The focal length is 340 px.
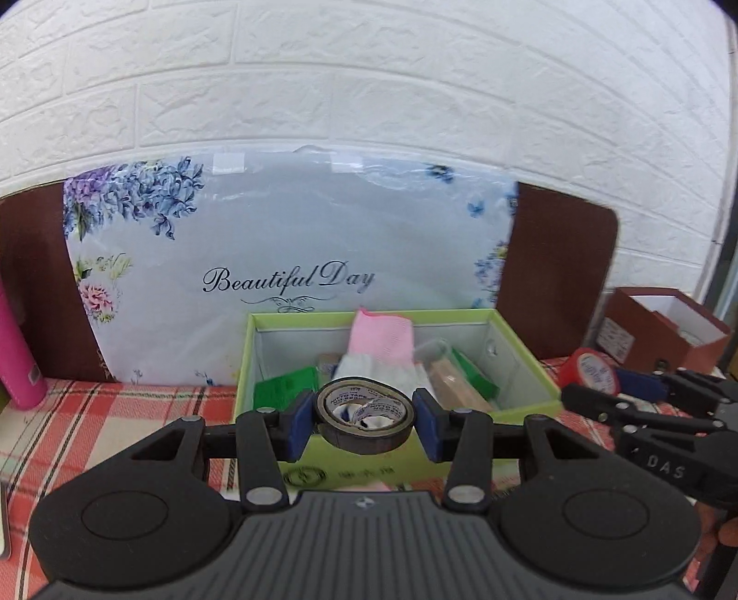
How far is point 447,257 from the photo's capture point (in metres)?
0.356

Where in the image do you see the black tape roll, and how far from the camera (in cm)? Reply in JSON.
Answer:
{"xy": [365, 414], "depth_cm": 13.9}

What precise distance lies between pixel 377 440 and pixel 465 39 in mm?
371

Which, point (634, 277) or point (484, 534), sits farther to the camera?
point (634, 277)

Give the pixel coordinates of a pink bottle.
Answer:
(18, 360)

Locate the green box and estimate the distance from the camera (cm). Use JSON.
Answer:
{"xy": [526, 355], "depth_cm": 32.2}

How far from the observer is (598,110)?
31.6 centimetres

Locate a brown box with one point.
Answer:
(664,330)

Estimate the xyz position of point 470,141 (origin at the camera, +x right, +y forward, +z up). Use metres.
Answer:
(0.113, 0.321, 0.182)

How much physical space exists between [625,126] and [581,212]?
0.172 meters

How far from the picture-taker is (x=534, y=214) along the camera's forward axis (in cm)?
35.3

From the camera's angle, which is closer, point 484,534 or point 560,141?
point 484,534

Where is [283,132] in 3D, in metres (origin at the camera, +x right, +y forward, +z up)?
(-0.076, 0.285, 0.169)

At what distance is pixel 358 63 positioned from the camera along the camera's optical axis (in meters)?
0.263

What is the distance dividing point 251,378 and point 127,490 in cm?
24.8

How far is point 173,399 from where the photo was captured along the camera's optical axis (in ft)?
1.128

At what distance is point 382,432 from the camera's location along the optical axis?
124mm

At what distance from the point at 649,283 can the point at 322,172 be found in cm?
63.1

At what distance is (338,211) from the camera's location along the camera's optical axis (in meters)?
0.311

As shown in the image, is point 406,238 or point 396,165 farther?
point 406,238

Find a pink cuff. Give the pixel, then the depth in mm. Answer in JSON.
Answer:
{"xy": [378, 344], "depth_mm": 337}

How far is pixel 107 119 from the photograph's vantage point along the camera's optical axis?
0.230 metres
